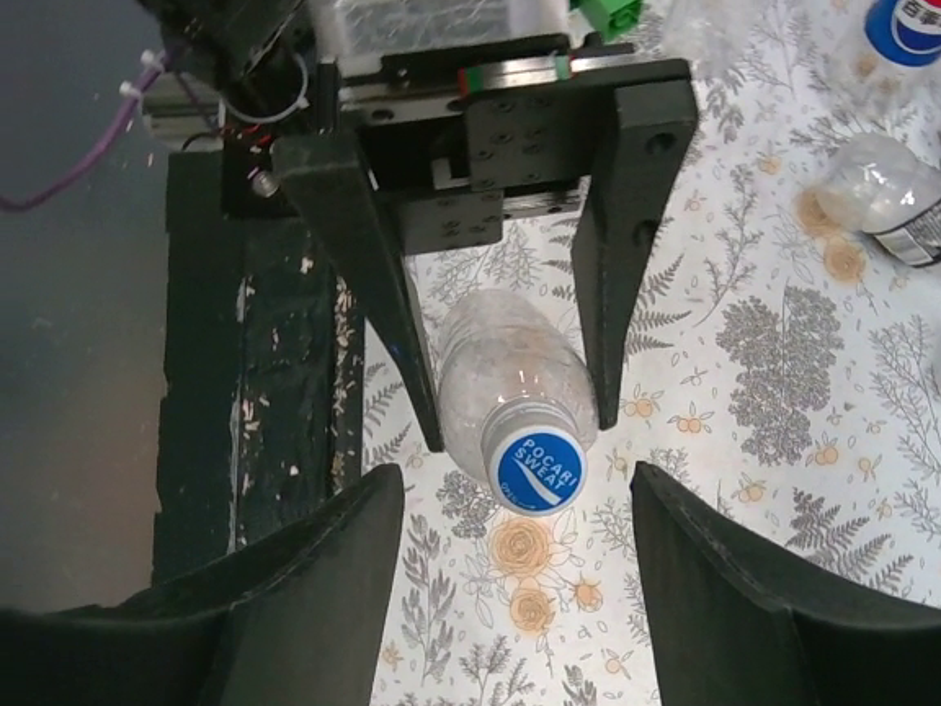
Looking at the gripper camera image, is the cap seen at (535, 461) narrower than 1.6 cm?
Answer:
no
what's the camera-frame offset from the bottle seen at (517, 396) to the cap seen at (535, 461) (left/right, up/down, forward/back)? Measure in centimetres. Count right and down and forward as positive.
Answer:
+0.5, +1.9, -2.8
